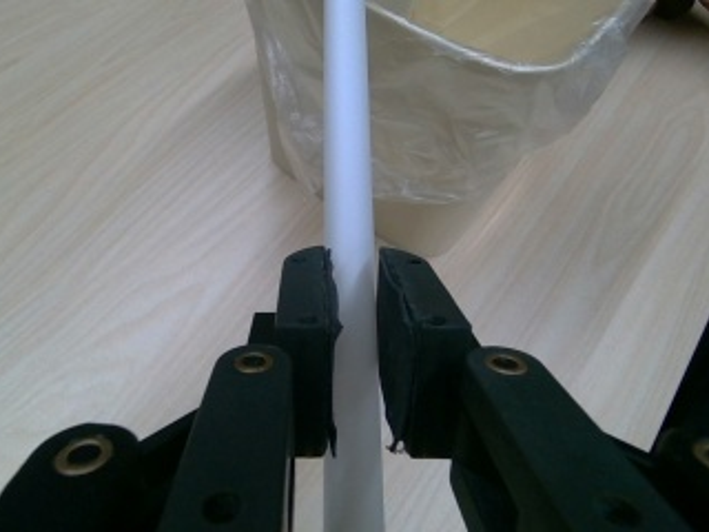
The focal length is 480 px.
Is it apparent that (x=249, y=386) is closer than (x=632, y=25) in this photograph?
Yes

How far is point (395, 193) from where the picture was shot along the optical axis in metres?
0.222

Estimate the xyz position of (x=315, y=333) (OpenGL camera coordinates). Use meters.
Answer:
(-0.006, -0.011, -0.078)

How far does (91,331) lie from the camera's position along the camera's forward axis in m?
0.254

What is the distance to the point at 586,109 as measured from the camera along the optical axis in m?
0.189

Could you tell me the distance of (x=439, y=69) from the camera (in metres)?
0.173

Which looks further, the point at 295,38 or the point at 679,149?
the point at 679,149

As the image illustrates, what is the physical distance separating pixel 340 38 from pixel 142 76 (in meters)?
0.268

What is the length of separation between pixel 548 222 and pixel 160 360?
248 millimetres

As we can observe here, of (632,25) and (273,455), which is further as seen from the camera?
(632,25)

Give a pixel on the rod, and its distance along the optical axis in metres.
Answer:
[348,167], 0.124 metres

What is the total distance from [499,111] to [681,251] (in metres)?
0.206

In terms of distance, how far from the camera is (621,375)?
273mm

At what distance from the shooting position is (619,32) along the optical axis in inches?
7.12

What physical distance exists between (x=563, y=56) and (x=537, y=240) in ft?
0.508

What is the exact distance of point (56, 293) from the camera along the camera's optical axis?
261 millimetres

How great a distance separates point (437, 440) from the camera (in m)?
0.084

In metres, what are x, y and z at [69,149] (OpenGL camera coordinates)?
(-0.194, 0.079, -0.310)
